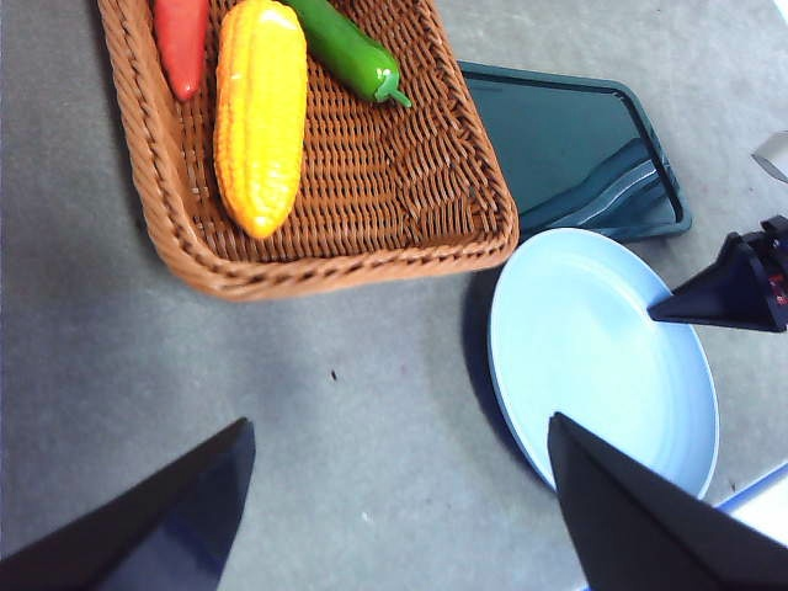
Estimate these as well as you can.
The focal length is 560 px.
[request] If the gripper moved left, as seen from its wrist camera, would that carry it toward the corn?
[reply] yes
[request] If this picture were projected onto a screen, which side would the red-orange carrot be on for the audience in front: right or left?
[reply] left
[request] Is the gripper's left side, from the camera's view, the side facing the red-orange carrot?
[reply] yes
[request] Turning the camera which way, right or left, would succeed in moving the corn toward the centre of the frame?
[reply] left
